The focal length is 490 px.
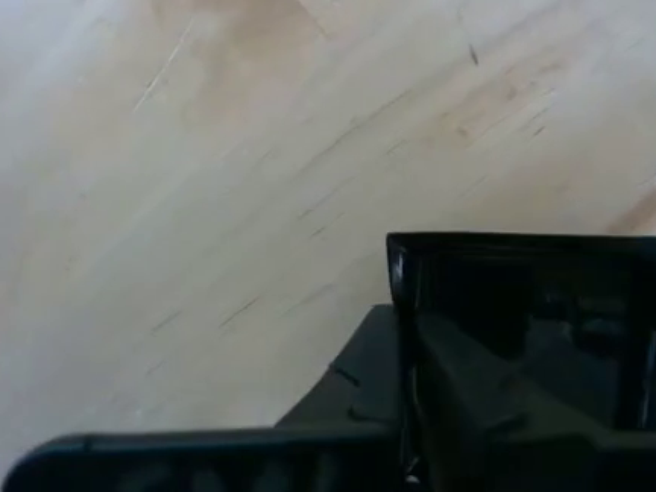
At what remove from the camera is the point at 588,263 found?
0.10m

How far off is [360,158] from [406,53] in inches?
0.96

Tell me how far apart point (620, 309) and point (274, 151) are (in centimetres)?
8.3

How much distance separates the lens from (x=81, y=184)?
0.408 feet

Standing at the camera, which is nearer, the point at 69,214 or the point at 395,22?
the point at 395,22

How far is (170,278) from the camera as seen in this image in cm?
12.5

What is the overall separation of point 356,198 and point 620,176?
5.8 centimetres

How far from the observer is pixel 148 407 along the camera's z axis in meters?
0.13

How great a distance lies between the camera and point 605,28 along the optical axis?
97 mm

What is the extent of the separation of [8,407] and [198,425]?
0.06 meters

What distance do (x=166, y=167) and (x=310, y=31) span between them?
4.6 centimetres

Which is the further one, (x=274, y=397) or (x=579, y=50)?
(x=274, y=397)

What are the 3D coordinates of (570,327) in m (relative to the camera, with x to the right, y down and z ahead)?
(0.052, 0.017, 0.101)

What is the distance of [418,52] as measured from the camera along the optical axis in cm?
10.4

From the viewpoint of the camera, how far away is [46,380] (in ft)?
0.45

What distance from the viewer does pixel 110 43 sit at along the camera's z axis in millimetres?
116

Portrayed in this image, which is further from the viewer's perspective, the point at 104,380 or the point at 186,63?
the point at 104,380

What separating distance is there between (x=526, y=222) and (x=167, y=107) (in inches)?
3.39

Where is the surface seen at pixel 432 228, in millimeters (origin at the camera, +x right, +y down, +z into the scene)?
(24, -4, 111)

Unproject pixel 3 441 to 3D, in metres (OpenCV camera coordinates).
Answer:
(-0.091, 0.055, 0.145)

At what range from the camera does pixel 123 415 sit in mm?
136
